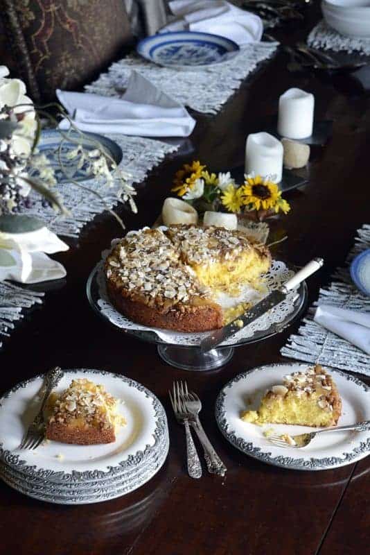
Hey, how wide's the white paper doily near <196, 338>? [m]
Answer: Close to 0.25 metres.
Check whether the width of the white linen napkin near <128, 112> is under 0.05 metres.
Answer: nope
Estimate the actual length of the white linen napkin near <128, 112>. [m]
Answer: Estimated 0.26 metres.
Measure longest side of the cake near <181, 275>. [m]
Answer: 0.23 metres.
Find the distance between the white paper doily near <196, 338> and the cake near <181, 275>. [m]
Answer: Just about 0.12 metres.
